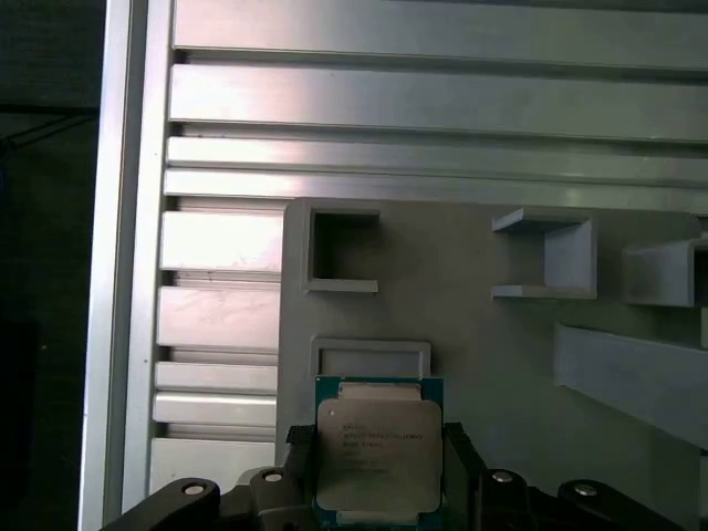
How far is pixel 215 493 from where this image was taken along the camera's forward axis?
0.351 ft

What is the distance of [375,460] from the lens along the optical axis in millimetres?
148

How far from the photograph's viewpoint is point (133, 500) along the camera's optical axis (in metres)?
0.226

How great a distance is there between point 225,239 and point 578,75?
212mm

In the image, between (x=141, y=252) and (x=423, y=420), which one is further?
(x=141, y=252)

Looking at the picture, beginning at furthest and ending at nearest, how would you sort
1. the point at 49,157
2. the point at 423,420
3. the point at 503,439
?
the point at 49,157 > the point at 503,439 > the point at 423,420

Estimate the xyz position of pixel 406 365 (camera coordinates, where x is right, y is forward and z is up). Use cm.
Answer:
(2.6, 21.3, -4.6)

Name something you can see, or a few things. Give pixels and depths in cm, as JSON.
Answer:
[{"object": "cpu", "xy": [378, 447], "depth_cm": 14.8}]

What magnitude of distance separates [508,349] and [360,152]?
12.8 centimetres

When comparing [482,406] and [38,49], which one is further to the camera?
[38,49]

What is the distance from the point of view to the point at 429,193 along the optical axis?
0.233 m

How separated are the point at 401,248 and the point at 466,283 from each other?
38 mm

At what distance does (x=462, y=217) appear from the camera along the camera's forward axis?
0.742 feet

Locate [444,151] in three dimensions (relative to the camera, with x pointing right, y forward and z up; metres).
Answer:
(0.049, 0.234, 0.064)

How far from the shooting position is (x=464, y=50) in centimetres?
23.5

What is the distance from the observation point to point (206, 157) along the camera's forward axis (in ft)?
0.768

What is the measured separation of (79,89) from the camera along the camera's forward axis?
1085 millimetres

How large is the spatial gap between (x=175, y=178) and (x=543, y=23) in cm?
21.6
